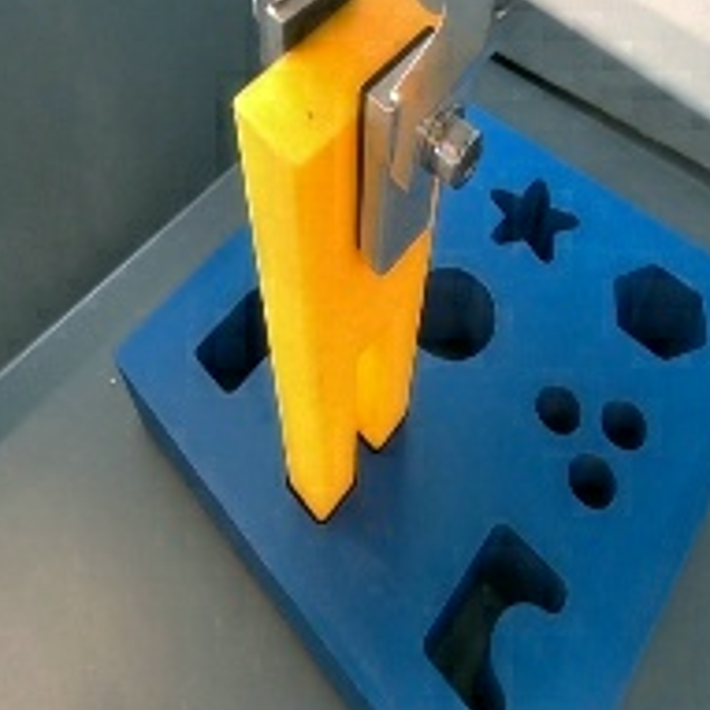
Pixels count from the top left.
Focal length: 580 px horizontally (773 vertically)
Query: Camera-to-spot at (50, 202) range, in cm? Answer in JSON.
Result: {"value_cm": 32.5}
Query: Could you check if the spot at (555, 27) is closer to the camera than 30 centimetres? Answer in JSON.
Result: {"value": false}
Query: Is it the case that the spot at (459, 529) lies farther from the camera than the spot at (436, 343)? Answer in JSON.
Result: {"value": false}
